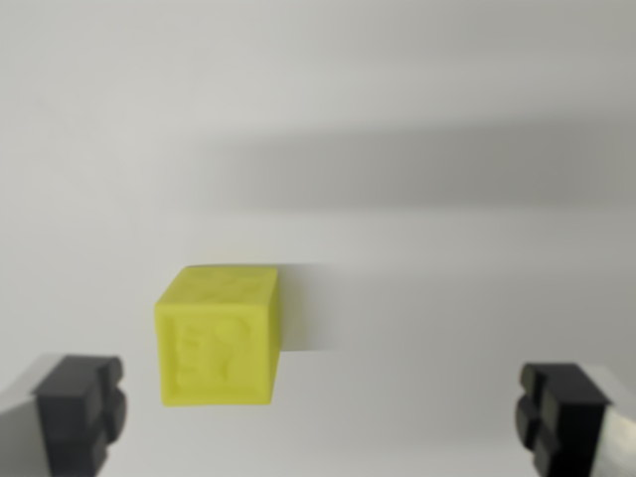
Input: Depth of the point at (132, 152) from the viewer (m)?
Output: 0.271 m
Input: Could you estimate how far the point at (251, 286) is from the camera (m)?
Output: 0.264 m
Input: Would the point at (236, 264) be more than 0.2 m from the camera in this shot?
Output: yes
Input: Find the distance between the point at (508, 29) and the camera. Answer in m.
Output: 0.256 m
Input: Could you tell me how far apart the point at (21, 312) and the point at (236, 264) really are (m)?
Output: 0.129 m
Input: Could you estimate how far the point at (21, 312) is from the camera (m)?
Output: 0.294 m
